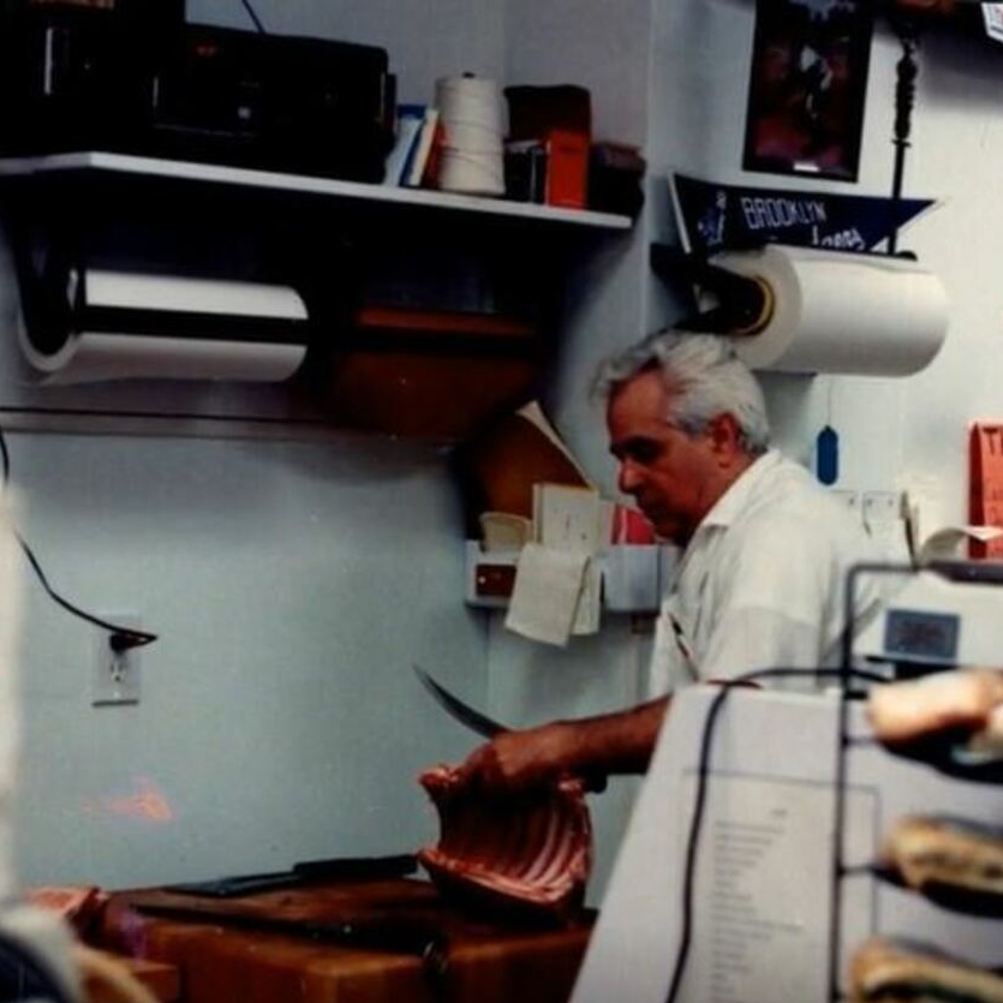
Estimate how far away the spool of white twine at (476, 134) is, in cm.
420.3
